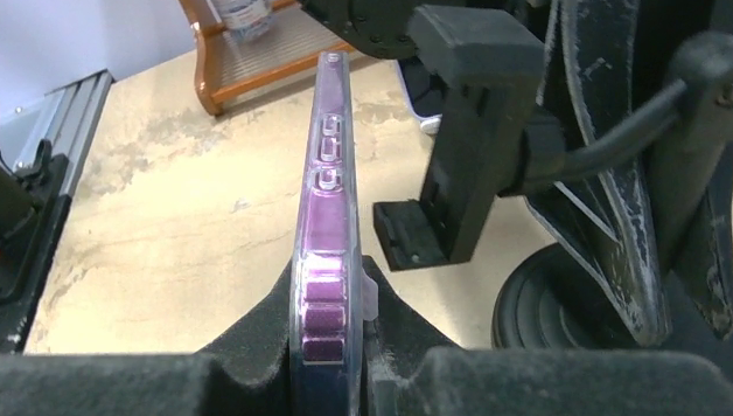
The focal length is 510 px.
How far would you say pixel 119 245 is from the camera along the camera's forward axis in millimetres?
413

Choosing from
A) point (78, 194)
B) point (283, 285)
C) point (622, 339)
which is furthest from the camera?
point (78, 194)

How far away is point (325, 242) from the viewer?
0.277 ft

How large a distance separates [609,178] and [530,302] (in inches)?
4.03

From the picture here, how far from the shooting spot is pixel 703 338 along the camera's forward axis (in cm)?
22.6

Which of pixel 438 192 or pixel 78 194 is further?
pixel 78 194

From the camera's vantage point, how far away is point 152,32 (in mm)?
656

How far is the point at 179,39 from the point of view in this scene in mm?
666

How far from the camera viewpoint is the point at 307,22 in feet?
1.836

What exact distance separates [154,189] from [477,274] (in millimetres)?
307

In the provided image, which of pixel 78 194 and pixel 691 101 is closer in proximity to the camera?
pixel 691 101

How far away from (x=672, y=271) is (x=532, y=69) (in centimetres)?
12.4

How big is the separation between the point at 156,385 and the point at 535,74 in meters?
0.104

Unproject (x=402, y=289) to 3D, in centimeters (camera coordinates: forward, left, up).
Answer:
(30.6, -2.1, -4.9)

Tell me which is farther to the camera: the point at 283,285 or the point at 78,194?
the point at 78,194

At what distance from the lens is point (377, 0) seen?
237 mm

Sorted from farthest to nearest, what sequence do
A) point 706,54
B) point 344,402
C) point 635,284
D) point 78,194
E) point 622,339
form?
point 78,194 > point 622,339 > point 635,284 > point 706,54 > point 344,402

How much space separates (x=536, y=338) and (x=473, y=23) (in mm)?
175

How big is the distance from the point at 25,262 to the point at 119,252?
0.295ft

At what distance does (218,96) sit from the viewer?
0.491m

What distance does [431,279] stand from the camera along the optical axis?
0.305m

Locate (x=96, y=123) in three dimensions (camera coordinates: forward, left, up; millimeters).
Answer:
(598, 330, 103)

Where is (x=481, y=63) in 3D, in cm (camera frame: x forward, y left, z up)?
(11.0, -2.4, 3.1)
